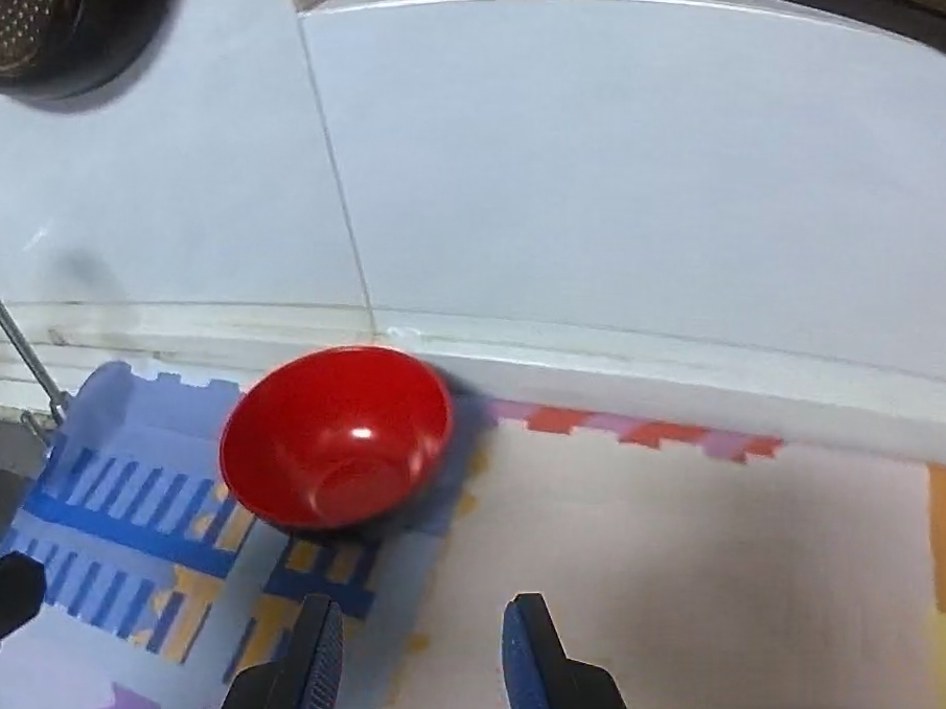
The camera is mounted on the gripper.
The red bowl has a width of 4.7 inches.
